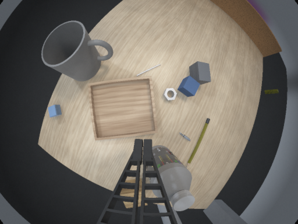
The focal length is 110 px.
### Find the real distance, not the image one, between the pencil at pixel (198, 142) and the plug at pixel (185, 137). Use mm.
44 mm

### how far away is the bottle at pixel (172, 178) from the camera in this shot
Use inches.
5.4 in

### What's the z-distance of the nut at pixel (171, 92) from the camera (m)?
0.250 m

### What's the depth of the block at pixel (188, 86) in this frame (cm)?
22.9 cm

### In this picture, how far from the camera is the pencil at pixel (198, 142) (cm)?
26.5 cm

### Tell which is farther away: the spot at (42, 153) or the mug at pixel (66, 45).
The spot at (42, 153)

